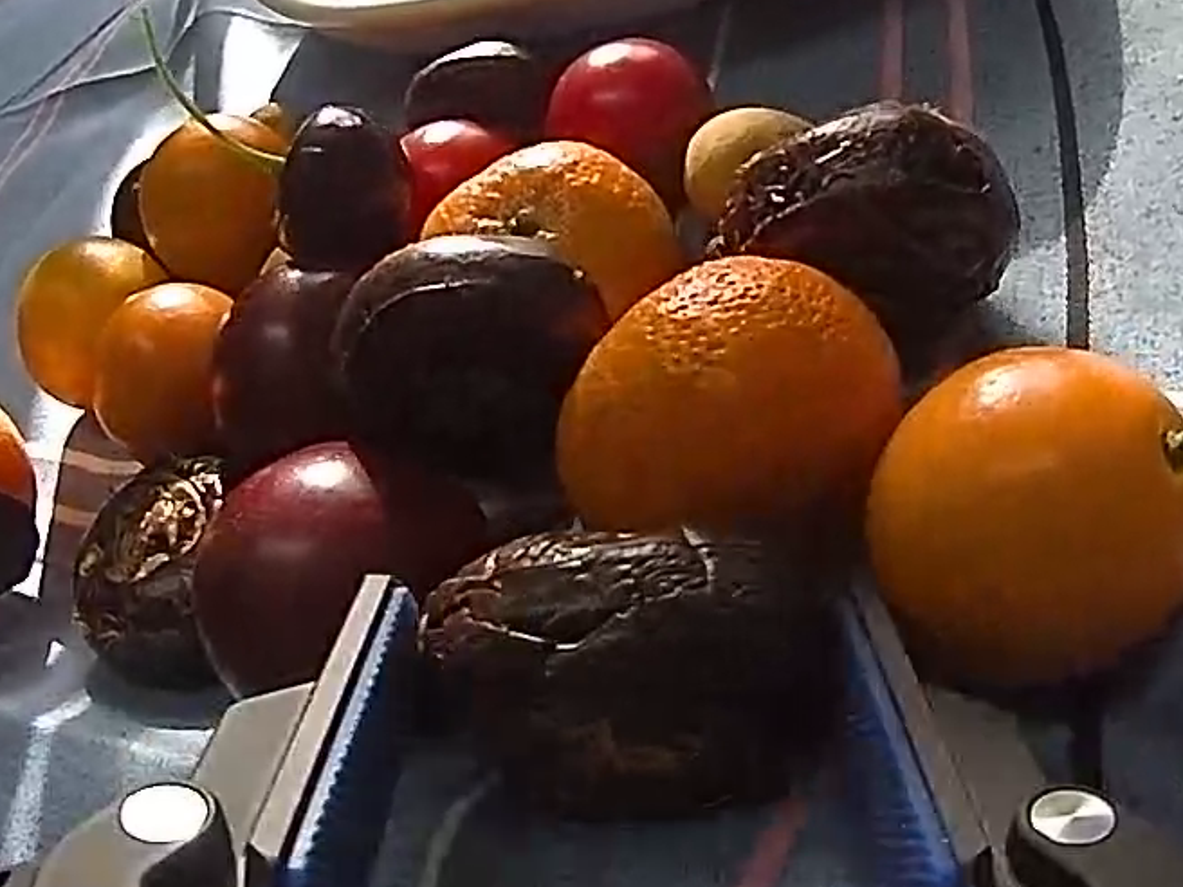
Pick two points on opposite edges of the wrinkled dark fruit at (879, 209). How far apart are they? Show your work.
True span: about 3.7 cm
Edge pixels: (763, 151), (1003, 272)
Span in the image = sqrt((1003 - 763)^2 + (272 - 151)^2) = 269 px
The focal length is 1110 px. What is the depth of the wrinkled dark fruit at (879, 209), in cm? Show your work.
Distance = focal length * true span / span in the image = 1110 * 3.7 / 269 = 15.3 cm
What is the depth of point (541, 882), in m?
0.115
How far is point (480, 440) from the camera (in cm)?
14.4
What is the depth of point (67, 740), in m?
0.144
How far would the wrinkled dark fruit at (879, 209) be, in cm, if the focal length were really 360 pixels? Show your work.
Distance = focal length * true span / span in the image = 360 * 3.7 / 269 = 5.0 cm
